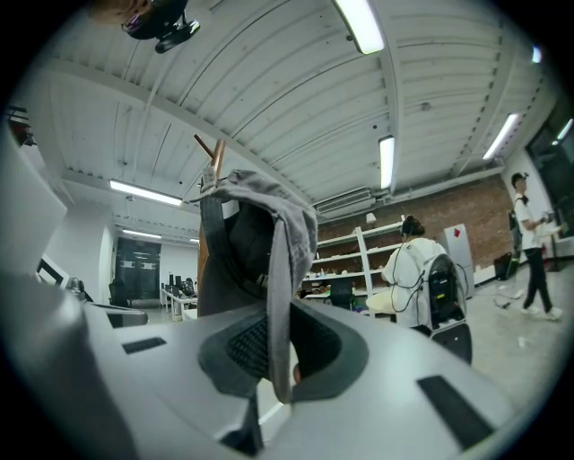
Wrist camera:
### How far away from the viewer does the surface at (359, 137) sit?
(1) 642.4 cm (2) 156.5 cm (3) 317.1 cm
2

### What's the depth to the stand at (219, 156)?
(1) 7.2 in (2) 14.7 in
2

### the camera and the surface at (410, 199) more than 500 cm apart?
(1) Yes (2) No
2

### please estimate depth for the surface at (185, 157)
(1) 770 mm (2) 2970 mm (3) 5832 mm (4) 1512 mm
4

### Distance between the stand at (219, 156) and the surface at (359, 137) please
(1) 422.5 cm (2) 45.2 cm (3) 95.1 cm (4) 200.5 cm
4

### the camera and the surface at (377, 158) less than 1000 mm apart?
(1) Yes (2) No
2

